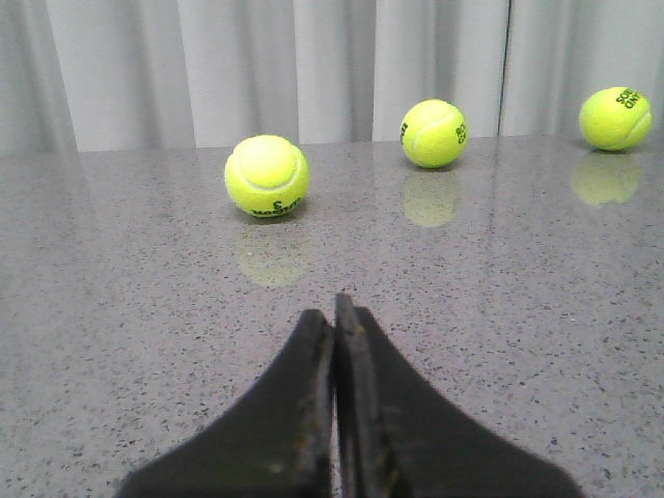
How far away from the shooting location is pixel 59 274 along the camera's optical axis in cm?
35.2

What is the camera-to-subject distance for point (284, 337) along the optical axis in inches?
10.47

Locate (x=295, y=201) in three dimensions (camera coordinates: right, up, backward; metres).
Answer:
(-0.031, 0.020, -0.418)

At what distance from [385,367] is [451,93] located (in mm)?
607

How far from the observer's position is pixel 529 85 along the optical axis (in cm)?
62.6

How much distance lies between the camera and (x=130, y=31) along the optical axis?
2.056 ft

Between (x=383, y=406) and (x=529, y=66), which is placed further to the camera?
(x=529, y=66)

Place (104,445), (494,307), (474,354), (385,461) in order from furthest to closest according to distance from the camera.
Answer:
(494,307), (474,354), (104,445), (385,461)

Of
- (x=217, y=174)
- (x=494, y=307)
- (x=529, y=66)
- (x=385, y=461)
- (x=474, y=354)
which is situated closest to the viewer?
(x=385, y=461)

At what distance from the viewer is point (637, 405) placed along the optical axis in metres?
0.208

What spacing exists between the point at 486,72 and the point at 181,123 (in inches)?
15.42

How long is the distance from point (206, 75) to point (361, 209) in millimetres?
318

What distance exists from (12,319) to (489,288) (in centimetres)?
28.0

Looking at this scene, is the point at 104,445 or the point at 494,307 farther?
the point at 494,307

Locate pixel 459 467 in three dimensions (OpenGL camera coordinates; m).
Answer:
(0.015, -0.028, -0.060)

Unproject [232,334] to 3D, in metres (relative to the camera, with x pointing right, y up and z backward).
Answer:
(-0.053, -0.058, -0.271)

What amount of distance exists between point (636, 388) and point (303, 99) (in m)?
0.518

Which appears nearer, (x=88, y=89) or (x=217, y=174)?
(x=217, y=174)

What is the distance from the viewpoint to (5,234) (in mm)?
427

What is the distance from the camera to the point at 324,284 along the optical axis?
31.6 cm

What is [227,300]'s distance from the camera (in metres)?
0.305

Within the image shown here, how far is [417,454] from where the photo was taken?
63mm

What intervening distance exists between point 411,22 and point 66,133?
0.466 m
